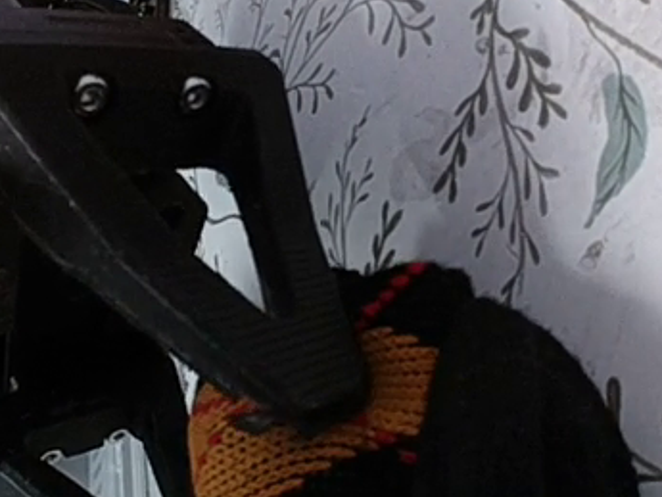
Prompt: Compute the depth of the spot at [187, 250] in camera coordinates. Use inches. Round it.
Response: 4in

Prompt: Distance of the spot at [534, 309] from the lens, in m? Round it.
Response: 0.11m

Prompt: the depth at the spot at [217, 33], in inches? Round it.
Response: 12in

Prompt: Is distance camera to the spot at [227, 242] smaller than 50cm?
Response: Yes

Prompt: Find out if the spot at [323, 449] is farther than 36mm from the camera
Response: Yes

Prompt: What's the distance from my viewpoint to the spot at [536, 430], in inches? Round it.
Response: 3in

